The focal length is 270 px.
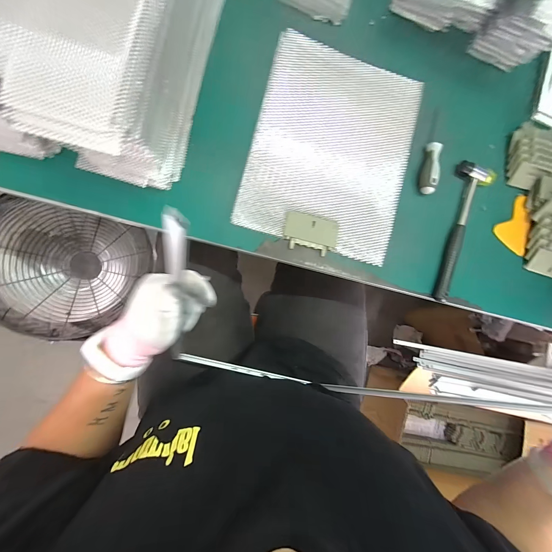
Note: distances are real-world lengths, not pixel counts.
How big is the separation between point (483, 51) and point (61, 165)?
2.357ft

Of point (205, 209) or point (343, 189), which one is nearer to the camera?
point (343, 189)

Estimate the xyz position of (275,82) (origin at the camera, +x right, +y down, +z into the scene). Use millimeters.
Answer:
(0, -304, 426)

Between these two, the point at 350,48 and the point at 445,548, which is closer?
the point at 445,548

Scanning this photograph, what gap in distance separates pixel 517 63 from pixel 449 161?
0.201m

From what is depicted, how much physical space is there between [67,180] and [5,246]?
0.445 m

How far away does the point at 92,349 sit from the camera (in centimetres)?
30.0

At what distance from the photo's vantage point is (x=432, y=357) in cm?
69.7

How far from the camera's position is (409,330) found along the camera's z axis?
3.854 ft

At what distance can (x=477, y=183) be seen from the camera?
46.2 cm

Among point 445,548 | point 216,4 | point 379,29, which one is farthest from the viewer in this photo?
point 379,29

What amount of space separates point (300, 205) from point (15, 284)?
752 mm

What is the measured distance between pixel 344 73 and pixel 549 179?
392 millimetres

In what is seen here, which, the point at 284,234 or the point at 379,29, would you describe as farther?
the point at 379,29

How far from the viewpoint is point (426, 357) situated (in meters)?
0.701

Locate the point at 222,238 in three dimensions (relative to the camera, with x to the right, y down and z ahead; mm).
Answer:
(-115, -80, 583)

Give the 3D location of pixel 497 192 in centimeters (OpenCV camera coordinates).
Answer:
(39.3, -14.8, 48.0)

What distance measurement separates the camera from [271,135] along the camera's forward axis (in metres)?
0.416

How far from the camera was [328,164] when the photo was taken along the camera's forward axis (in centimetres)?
43.3

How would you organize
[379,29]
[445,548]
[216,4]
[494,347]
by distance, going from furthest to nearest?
[494,347] > [379,29] > [216,4] > [445,548]

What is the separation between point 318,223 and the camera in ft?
1.401

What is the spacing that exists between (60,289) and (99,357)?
595 mm

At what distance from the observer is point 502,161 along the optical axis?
480mm
